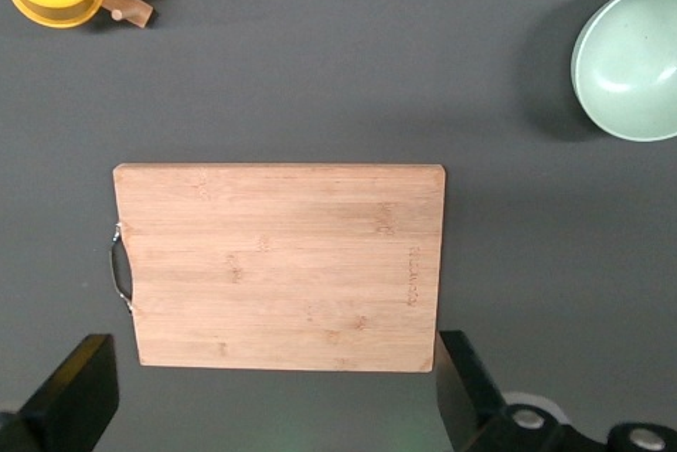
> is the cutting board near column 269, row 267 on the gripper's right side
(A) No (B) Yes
(A)
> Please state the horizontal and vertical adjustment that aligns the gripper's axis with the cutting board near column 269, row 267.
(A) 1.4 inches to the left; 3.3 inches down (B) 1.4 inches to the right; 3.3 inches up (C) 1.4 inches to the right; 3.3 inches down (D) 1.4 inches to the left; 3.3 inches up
(A)
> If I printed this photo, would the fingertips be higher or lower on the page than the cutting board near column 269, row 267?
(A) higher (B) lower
(B)
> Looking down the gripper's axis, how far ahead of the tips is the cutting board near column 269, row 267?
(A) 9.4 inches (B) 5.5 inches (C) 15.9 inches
(C)
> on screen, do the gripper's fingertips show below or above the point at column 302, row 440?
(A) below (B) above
(B)
